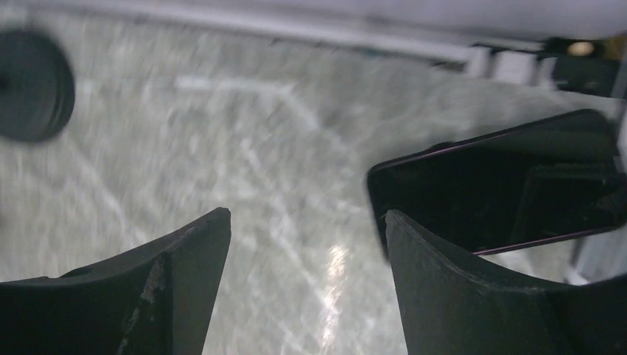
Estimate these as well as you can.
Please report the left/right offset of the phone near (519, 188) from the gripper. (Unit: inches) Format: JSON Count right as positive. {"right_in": 5.2}
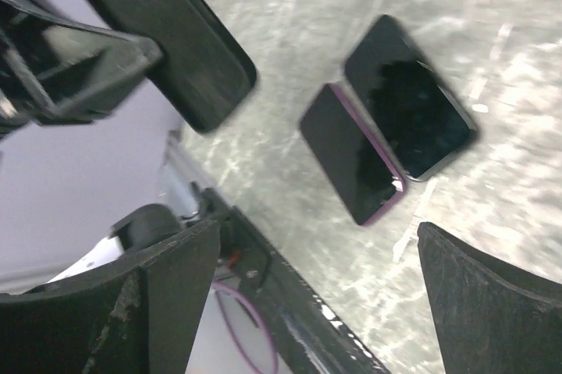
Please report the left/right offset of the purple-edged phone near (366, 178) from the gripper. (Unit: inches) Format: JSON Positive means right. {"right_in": 1.6}
